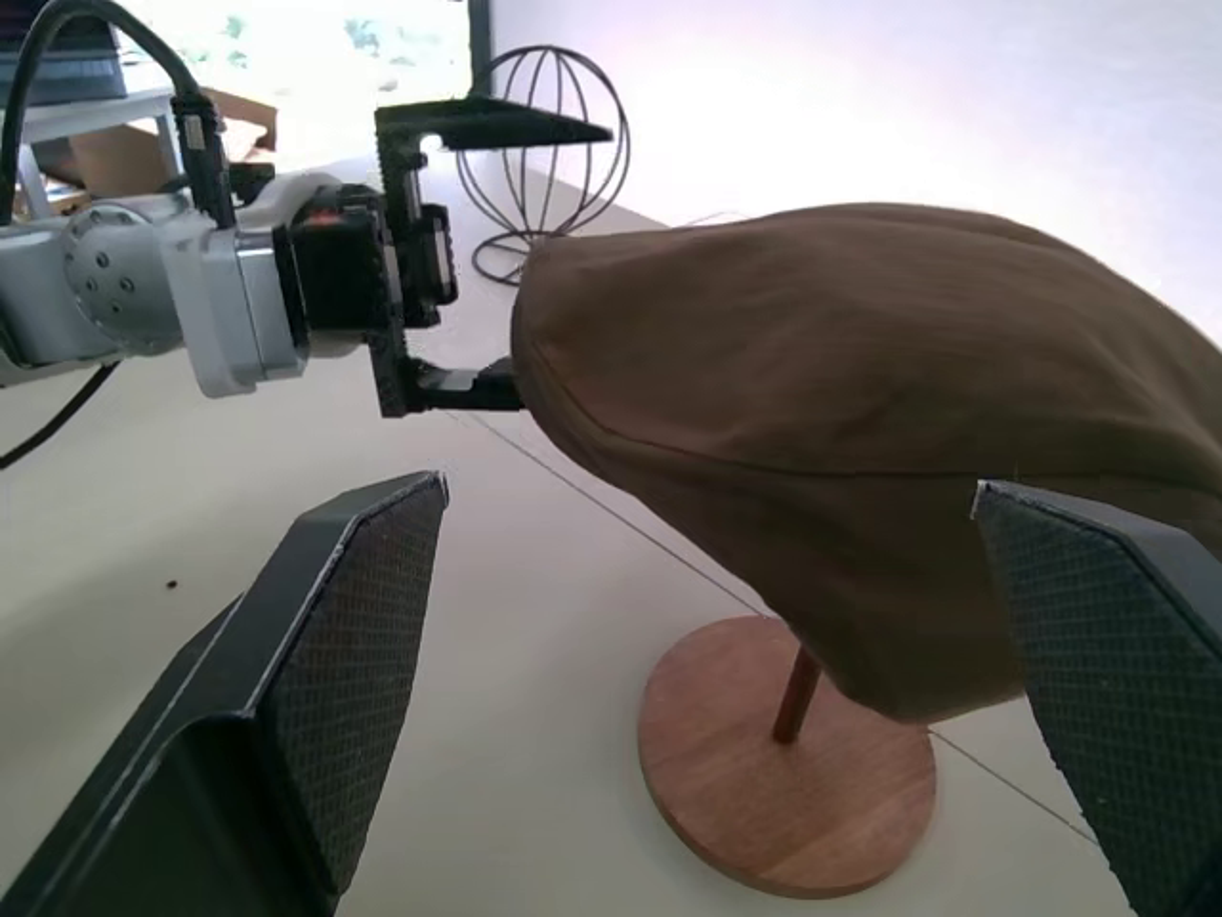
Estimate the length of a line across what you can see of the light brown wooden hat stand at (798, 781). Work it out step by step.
Actual size ≈ 13.3 cm
Endpoints: (652, 674), (904, 860)
Size in pixels = √((904 − 652)² + (860 − 674)²) = 313 px
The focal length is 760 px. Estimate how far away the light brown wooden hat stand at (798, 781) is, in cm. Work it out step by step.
Depth = focal length × actual size / size in pixels = 760 × 13.3 / 313 = 32.3 cm
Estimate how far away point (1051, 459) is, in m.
0.157
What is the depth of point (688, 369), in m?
0.187
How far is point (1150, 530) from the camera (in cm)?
7.6
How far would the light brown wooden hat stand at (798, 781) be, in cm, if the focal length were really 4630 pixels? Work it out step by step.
Depth = focal length × actual size / size in pixels = 4630 × 13.3 / 313 = 196.7 cm
